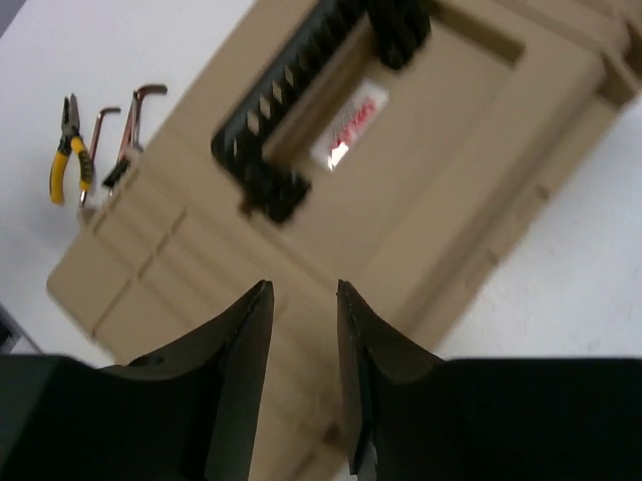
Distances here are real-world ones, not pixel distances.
What distance separates the point at (240, 177) from the point at (283, 348)? Tell me briefly.
9.8 cm
What is the range offset of the point at (78, 47) behind the point at (448, 99)? Answer in a sentence.
It's 35.6 cm farther away.
The point at (72, 215) — depth? Tell me briefly.
About 54.5 cm from the camera.
How far from the camera would you say the point at (555, 173) is? Tell me briefly.
23.5 cm or so.
How far away does the point at (184, 187) sit from the point where this was shot? Tell me briefly.
24.4 cm.
Compute the norm of the vector from the point at (448, 99) to the point at (184, 187). Tell me briefly.
Approximately 17.1 cm.
Compute the depth of the point at (283, 348) in camera coordinates. Tell me briefly.
Maybe 22.2 cm.
Determine whether the point at (240, 177) is located at a distance greater than 10 cm from the camera. (yes/no)
Yes.
